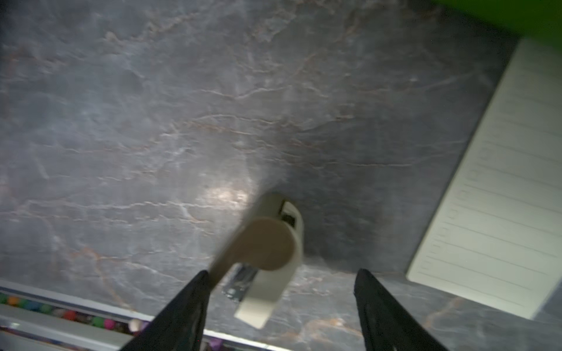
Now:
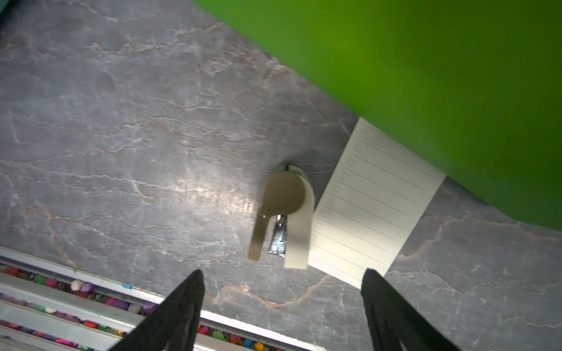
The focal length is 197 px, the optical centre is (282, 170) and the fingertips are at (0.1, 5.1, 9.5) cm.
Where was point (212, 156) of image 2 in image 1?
[279, 156]
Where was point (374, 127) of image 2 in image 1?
[538, 67]
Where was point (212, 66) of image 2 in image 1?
[267, 27]
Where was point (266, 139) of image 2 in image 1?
[355, 119]
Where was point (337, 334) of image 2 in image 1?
out of view
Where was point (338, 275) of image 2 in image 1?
[476, 297]
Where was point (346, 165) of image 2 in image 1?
[489, 137]
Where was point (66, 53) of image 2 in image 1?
[77, 55]
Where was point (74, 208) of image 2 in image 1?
[119, 245]
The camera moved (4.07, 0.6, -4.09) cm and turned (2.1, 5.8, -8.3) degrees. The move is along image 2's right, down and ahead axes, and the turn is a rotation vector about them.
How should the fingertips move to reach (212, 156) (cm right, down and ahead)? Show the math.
Same point in image 1: (279, 156)
Lens distortion: small
With the camera's turn undone = (279, 156) rotated by (-2.1, -5.8, 8.3) degrees = (261, 161)
Disparity in x = 261 − 212 = 49 px
Pixels from centre = 261 − 282 = -21 px
Depth = (focal length × move right − pixels from centre × move ahead) / disparity = (197 × 4.07 − (-21) × (-4.09)) / 49 = (801.79 − 85.89) / 49 = 715.9 / 49 = 14.6 cm
Right of the camera = (x − centre x) × depth / focal length = (212 − 282) × 14.6 / 197 = -5.2 cm
Down from the camera = (y − centre y) × depth / focal length = (156 − 170) × 14.6 / 197 = -1.0 cm
Offset = (right, down, depth) − fingertips = (-5.2, -1.0, 14.6) − (0.1, 5.1, 9.5) = (-5.3, -6.1, 5.1) cm
Between the fingers? no
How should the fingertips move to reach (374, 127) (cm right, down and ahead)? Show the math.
Same point in image 1: (538, 67)
Lens distortion: small
With the camera's turn undone = (538, 67) rotated by (-2.1, -5.8, 8.3) degrees = (497, 119)
Disparity in x = 497 − 374 = 123 px
Pixels from centre = 497 − 282 = 215 px
Depth = (focal length × move right − pixels from centre × move ahead) / disparity = (197 × 4.07 − 215 × (-4.09)) / 123 = (801.79 − (-879.35)) / 123 = 1681.14 / 123 = 13.7 cm
Right of the camera ≈ 6.4 cm
Down from the camera ≈ -2.8 cm
Offset = (right, down, depth) − fingertips = (6.4, -2.8, 13.7) − (0.1, 5.1, 9.5) = (6.3, -7.9, 4.2) cm
Between the fingers? no
